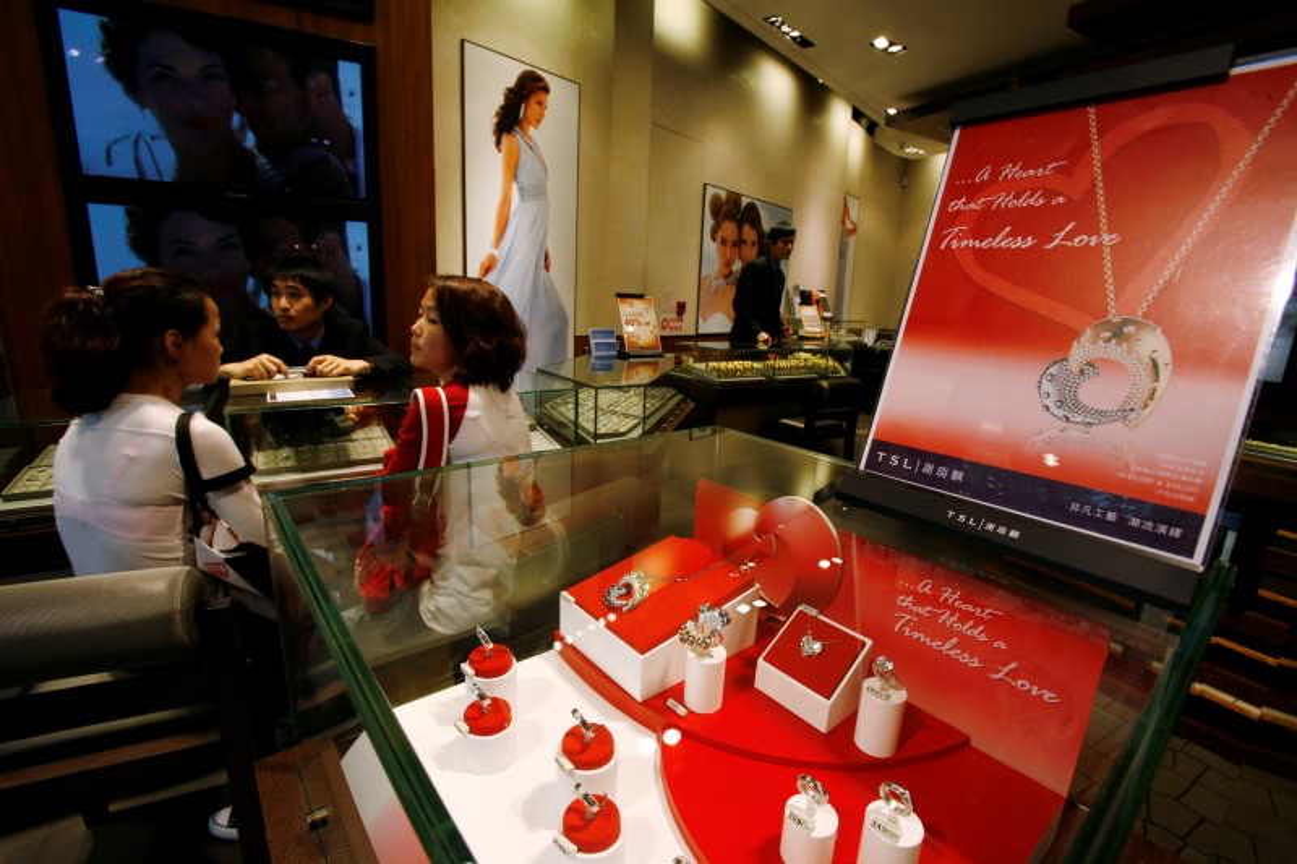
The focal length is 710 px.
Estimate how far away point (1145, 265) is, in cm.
45.5
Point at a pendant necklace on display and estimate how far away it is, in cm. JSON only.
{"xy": [646, 582], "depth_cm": 66.4}
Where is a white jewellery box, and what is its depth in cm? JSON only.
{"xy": [814, 668], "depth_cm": 59.2}
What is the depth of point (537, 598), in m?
0.738
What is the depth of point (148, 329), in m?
0.893
